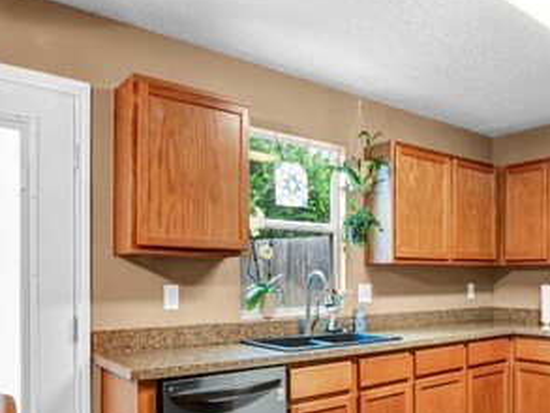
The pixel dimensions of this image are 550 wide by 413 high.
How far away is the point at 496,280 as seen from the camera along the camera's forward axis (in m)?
4.52

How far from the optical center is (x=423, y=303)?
4.08 m

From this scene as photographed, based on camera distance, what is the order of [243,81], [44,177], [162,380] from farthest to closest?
[243,81] → [44,177] → [162,380]

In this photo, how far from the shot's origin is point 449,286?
13.9ft

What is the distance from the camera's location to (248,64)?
344 cm

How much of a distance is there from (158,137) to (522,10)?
5.77 ft

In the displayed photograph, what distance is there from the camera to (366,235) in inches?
145

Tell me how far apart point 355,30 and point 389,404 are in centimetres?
201

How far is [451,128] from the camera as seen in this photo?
4432 millimetres

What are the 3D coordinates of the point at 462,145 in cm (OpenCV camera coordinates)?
(160, -52, 451)

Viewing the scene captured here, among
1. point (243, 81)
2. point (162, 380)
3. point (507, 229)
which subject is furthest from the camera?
point (507, 229)

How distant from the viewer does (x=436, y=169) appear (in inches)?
152

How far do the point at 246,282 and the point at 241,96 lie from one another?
108cm

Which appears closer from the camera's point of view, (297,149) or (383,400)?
(383,400)

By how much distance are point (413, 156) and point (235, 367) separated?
2.00 m

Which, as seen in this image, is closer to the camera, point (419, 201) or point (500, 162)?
point (419, 201)

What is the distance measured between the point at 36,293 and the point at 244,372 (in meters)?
0.99

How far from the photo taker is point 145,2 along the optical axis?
111 inches

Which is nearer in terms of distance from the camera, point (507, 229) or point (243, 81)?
point (243, 81)

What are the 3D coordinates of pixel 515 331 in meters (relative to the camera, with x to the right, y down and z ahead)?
(1.68, 0.88, 3.57)

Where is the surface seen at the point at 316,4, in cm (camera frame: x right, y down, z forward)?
(21, -93, 265)

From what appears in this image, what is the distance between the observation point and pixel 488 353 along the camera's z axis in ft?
11.4

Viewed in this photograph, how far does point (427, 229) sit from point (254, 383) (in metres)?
1.84
